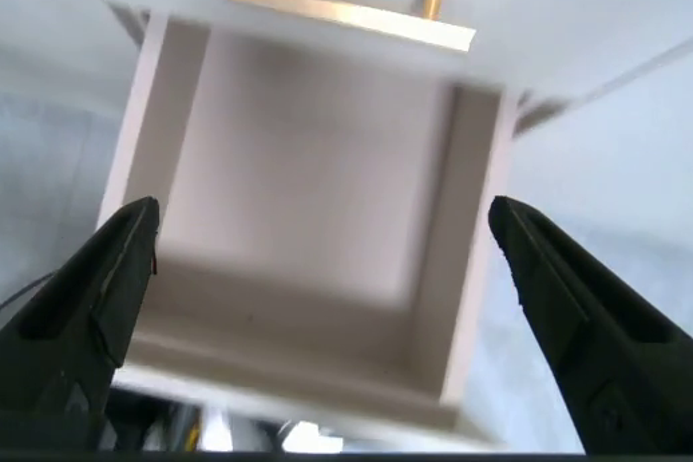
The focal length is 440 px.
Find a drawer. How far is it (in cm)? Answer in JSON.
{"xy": [319, 161], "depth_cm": 53.4}
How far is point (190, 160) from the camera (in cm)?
52.2
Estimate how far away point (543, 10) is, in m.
0.24
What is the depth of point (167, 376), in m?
0.36
